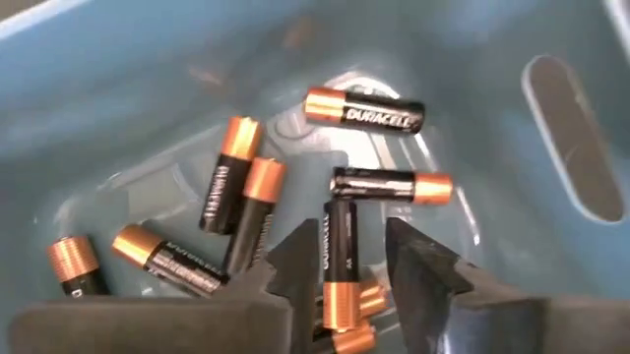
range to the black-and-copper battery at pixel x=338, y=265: 121 mm.
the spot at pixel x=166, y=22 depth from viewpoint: 78 mm.
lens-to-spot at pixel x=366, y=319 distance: 132 mm.
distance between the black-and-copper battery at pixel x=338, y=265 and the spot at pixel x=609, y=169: 86 mm.
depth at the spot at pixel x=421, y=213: 143 mm.
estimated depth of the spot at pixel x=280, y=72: 127 mm.
